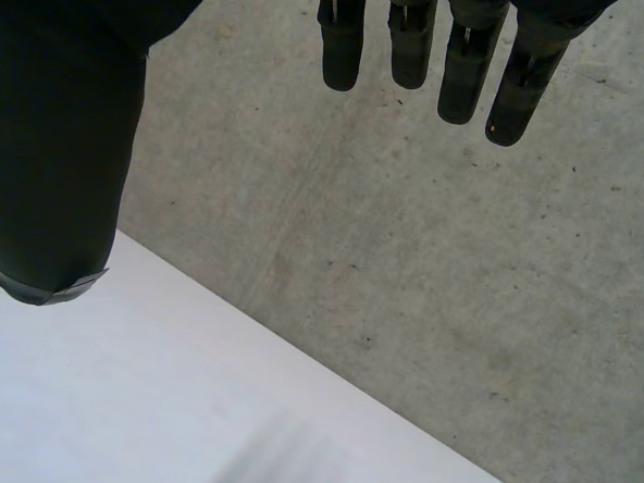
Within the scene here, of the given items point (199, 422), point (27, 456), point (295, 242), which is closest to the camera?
point (27, 456)

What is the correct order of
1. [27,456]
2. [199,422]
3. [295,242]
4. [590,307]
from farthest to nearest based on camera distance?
1. [295,242]
2. [590,307]
3. [199,422]
4. [27,456]

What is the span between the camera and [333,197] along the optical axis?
69.0cm

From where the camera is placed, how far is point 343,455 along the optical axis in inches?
19.71

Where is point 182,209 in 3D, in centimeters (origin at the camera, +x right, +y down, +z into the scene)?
(-25.1, -5.8, 77.2)

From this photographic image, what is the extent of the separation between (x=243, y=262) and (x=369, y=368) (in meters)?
0.28

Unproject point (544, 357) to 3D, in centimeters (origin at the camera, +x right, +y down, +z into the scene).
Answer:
(31.9, 16.6, 60.8)

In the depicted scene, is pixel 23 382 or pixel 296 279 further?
pixel 296 279

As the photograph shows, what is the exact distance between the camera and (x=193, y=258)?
0.77 meters

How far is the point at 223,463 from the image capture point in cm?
39.8

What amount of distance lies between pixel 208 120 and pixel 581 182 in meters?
0.59

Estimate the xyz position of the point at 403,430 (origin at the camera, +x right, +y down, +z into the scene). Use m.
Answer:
(0.120, 0.279, 0.630)

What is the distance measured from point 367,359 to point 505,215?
304 millimetres

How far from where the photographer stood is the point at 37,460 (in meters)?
0.32

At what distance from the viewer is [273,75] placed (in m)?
0.71

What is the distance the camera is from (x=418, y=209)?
0.65 m

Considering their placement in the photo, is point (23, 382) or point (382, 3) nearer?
point (23, 382)

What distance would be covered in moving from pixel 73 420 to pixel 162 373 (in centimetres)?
11.9

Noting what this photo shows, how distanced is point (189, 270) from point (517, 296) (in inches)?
21.38

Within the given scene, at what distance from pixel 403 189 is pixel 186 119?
1.325 ft

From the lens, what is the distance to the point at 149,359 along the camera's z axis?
19.17 inches

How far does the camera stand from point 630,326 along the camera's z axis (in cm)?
57.5

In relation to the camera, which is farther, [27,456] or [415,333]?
[415,333]
